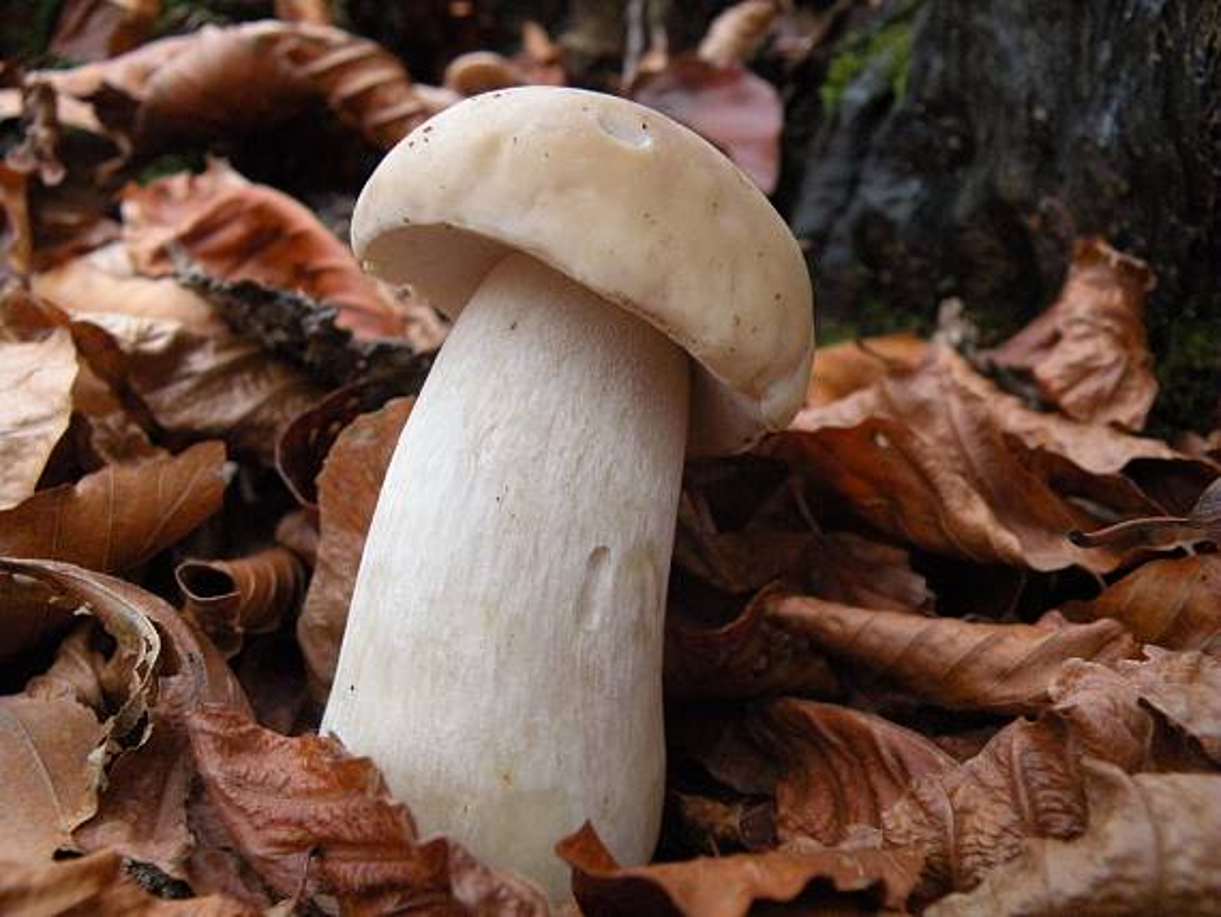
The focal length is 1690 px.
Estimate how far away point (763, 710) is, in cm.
29.1
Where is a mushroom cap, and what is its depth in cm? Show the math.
Pixel: (605, 236)
Edges: (403, 142), (810, 335)
Size in pixels = sqrt((810 - 403)^2 + (335 - 142)^2) = 450 px
True size: about 6.4 cm
Depth = focal length * true size / size in pixels = 1690 * 6.4 / 450 = 24.0 cm
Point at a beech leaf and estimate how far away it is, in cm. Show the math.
Pixel: (335, 823)
Edges: (193, 746), (540, 913)
Size in pixels = sqrt((540 - 193)^2 + (913 - 746)^2) = 385 px
True size: about 5.4 cm
Depth = focal length * true size / size in pixels = 1690 * 5.4 / 385 = 23.7 cm
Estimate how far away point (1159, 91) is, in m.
0.33
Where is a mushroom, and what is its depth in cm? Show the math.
Pixel: (555, 459)
Edges: (485, 858), (613, 99)
Size in pixels = sqrt((613 - 485)^2 + (858 - 99)^2) = 770 px
True size: about 11.4 cm
Depth = focal length * true size / size in pixels = 1690 * 11.4 / 770 = 25.0 cm
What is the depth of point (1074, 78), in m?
0.36
